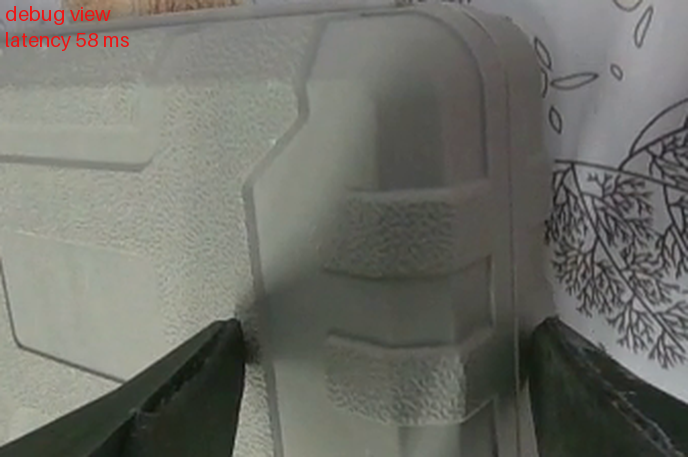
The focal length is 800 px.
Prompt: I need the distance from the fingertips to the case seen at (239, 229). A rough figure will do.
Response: 3 cm

